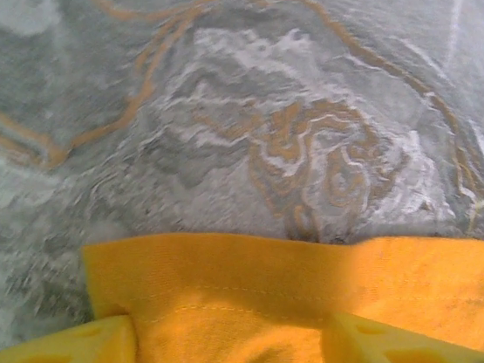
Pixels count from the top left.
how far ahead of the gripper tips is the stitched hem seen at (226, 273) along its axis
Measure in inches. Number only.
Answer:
0.4
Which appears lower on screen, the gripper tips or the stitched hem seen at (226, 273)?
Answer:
the gripper tips
